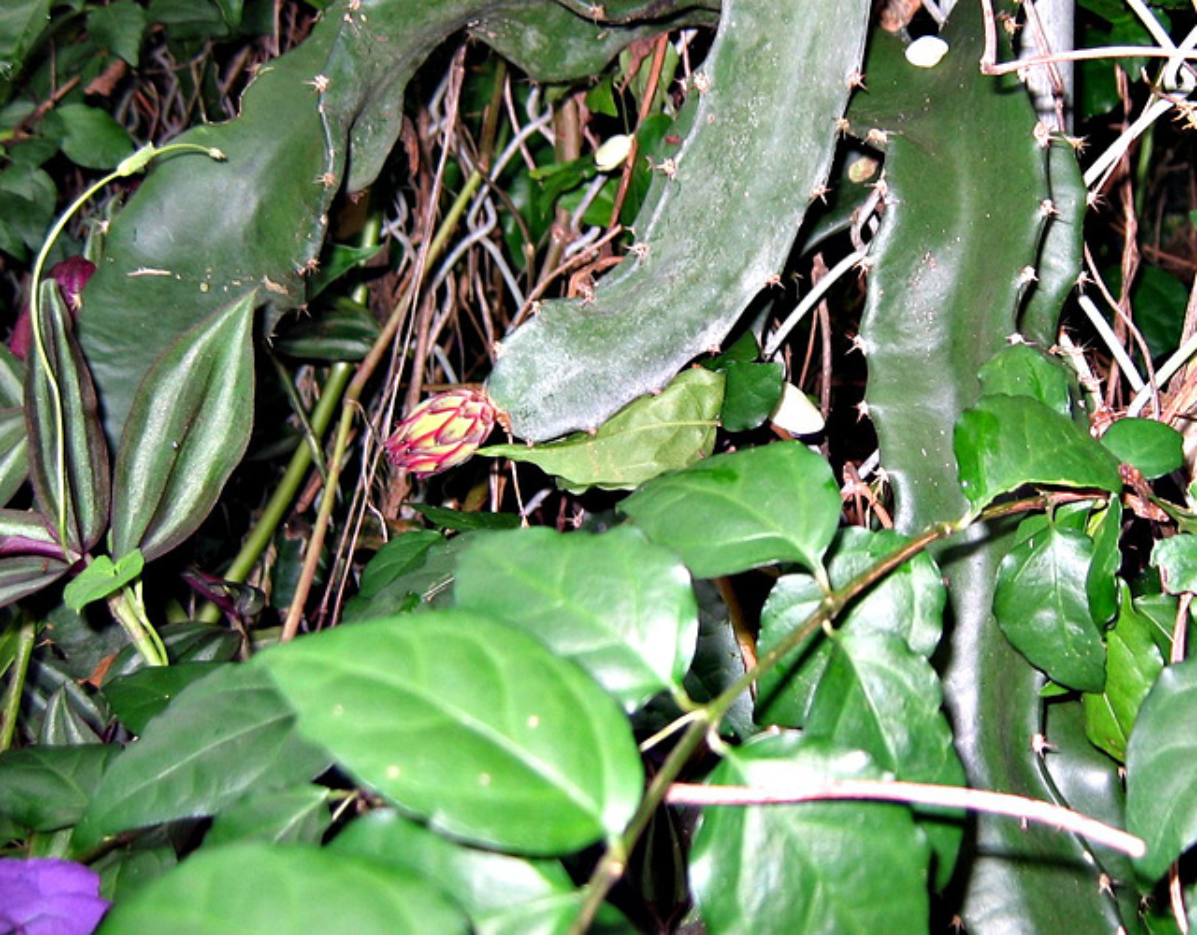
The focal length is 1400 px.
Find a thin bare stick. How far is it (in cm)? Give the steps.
Position in the image: (921, 799)
Opposite edges: (674, 784), (1145, 844)
Apparent size = √((1145 − 674)² + (844 − 784)²) = 475 px
Actual size ≈ 12.0 cm
Depth = focal length × actual size ÷ apparent size = 1400 × 12.0 ÷ 475 = 35.4 cm
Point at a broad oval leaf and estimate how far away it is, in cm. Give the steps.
Position in the image: (468, 726)
Opposite edges: (270, 651), (636, 797)
Apparent size = √((636 − 270)² + (797 − 651)²) = 394 px
Actual size ≈ 9.1 cm
Depth = focal length × actual size ÷ apparent size = 1400 × 9.1 ÷ 394 = 32.3 cm
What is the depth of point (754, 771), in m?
0.365
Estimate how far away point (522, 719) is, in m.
0.327
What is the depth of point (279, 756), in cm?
42.0
